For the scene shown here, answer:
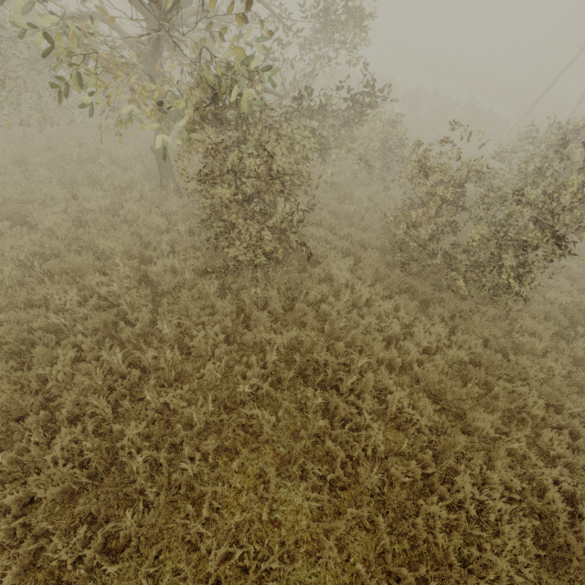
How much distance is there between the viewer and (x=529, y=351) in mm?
6508

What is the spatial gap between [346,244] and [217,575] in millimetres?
7504

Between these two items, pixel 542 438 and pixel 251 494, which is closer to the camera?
pixel 251 494

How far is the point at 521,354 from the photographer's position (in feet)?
21.3

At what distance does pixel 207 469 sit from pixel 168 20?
6141mm

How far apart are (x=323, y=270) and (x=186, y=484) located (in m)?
5.50

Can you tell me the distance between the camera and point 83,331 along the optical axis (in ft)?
18.3

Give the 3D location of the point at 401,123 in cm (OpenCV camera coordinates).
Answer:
(408, -630, 1092)

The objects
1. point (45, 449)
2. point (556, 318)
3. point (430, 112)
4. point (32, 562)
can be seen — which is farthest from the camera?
point (430, 112)

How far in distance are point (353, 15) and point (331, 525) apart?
11434 millimetres

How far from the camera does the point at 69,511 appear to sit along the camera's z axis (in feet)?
12.9

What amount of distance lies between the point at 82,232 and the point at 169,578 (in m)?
6.97

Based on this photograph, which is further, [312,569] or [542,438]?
[542,438]

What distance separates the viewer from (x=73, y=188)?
927 cm

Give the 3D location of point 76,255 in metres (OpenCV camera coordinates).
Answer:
(-5.02, -0.86, 6.79)

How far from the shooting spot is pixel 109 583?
3420 mm

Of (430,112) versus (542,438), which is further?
(430,112)

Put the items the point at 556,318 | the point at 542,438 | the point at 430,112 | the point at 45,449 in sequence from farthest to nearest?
the point at 430,112
the point at 556,318
the point at 542,438
the point at 45,449

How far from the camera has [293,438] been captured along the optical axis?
496 cm

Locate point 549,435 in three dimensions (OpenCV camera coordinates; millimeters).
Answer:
(4532, 2520, 5152)

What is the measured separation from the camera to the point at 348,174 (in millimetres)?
8945
